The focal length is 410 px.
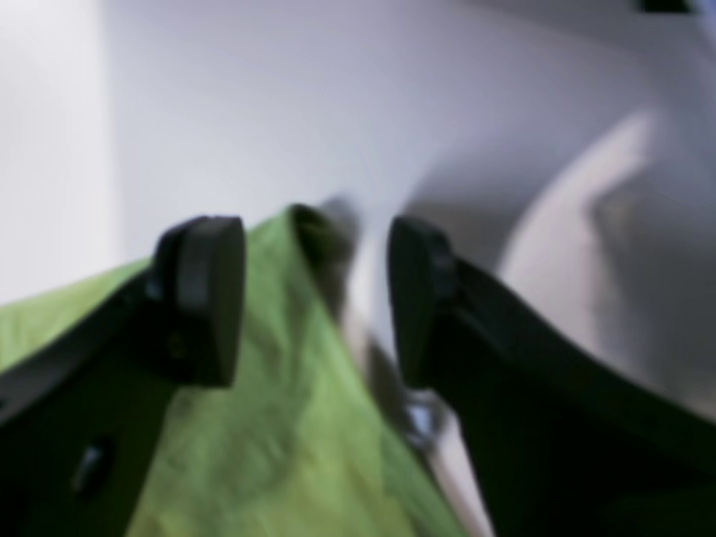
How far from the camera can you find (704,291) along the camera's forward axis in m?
0.166

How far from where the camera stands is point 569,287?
0.556ft

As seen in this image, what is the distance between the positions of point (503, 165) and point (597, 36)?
0.072 meters

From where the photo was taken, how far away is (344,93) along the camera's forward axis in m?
0.195

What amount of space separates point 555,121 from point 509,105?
20 mm

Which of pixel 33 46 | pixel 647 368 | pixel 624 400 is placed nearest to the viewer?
pixel 624 400

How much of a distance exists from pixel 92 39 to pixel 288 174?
152mm

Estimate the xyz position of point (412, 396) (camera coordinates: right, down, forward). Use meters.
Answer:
(0.021, 0.051, 0.166)

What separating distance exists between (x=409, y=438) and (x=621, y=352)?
0.280ft

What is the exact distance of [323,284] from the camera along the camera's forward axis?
177 millimetres

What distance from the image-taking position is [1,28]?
228 millimetres

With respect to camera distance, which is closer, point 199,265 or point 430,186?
point 199,265

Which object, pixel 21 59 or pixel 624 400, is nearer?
pixel 624 400

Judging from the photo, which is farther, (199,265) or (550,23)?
(550,23)

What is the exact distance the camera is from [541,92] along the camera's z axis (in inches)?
7.37

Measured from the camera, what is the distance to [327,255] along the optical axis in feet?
0.590

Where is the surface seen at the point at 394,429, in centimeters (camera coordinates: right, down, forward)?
(1.4, 6.3, 16.3)

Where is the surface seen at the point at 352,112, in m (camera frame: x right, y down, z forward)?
(-0.003, -0.073, 0.193)

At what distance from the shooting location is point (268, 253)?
7.05 inches

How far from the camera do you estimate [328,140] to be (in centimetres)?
19.1

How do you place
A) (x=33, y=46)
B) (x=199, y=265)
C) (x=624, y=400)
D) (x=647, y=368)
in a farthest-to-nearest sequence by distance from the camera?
(x=33, y=46)
(x=647, y=368)
(x=199, y=265)
(x=624, y=400)

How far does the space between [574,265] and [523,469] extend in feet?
0.406

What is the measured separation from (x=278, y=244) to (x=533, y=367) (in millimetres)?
133
